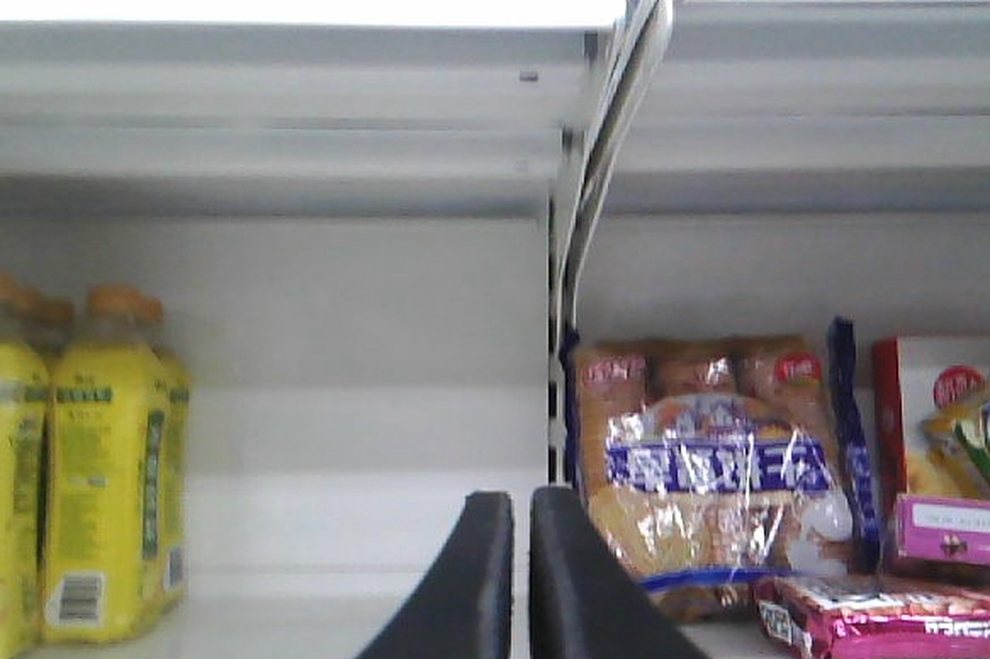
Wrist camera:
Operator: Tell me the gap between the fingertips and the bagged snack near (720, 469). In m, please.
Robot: It's 0.436 m.
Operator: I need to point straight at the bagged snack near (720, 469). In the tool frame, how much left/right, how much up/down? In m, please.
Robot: Move 0.134 m to the right and 0.195 m down.
